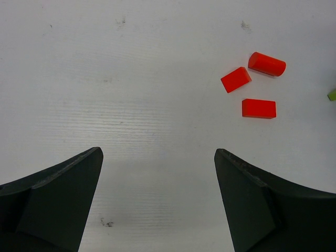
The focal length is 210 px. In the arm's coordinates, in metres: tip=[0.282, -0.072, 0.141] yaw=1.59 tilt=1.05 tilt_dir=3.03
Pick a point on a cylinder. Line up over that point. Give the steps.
Cylinder: at (266, 64)
Going straight down, the gripper lands at: (140, 156)
Gap right in the picture: about 0.183 m
Gap up in the picture: about 0.137 m
Picture right, in the arm's axes = (cos(yaw), sin(yaw)) = (cos(1.59), sin(1.59)) = (-0.019, 1.000)
Picture up, in the arm's axes = (-sin(yaw), cos(yaw)) = (-1.000, -0.019)
Move = gap right * picture right + gap up * picture up = 0.183 * (-0.019, 1.000) + 0.137 * (-1.000, -0.019) = (-0.140, 0.180) m
Target = tip + move = (0.282, -0.072) + (-0.140, 0.180) = (0.142, 0.108) m
Distance to move = sqrt((-0.140)^2 + 0.180^2) = 0.228 m
Lined up to begin with (within 0.02 m)? 0.228 >= 0.02, so no
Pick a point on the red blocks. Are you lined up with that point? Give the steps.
Red blocks: at (258, 108)
Going straight down, the gripper lands at: (140, 156)
Gap right in the picture: about 0.171 m
Gap up in the picture: about 0.071 m
Picture right, in the arm's axes = (cos(yaw), sin(yaw)) = (cos(1.59), sin(1.59)) = (-0.019, 1.000)
Picture up, in the arm's axes = (-sin(yaw), cos(yaw)) = (-1.000, -0.019)
Move = gap right * picture right + gap up * picture up = 0.171 * (-0.019, 1.000) + 0.071 * (-1.000, -0.019) = (-0.074, 0.170) m
Target = tip + move = (0.282, -0.072) + (-0.074, 0.170) = (0.208, 0.098) m
Distance to move = sqrt((-0.074)^2 + 0.170^2) = 0.185 m
Lined up (within 0.02 m)? 0.185 >= 0.02, so no
